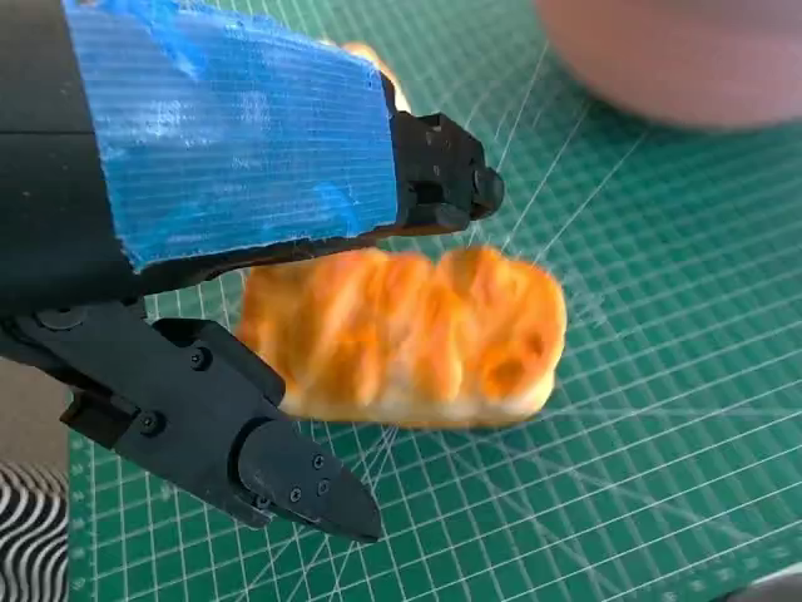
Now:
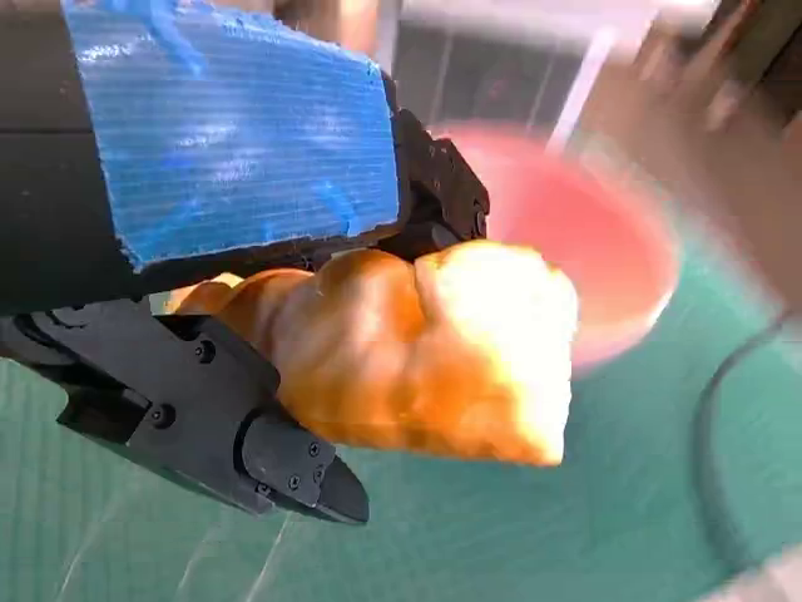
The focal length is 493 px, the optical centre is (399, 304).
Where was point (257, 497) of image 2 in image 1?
on the gripper
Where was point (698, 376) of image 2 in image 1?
out of view
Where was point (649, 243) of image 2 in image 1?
out of view
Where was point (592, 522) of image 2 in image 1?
out of view
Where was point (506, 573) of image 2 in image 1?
[765, 383]
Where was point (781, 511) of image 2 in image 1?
out of view
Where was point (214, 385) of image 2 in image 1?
on the gripper
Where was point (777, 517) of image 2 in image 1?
out of view
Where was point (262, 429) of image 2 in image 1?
on the gripper
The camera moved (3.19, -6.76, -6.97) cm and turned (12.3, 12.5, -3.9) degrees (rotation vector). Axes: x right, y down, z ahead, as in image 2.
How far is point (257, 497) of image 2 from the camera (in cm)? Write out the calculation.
Match in image 1: it moves with the camera, so can't triangulate
Estimated depth ≈ 9.1 cm
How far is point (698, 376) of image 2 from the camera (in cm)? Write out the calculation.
Match in image 1: out of view, so can't triangulate
Estimated depth ≈ 36.9 cm
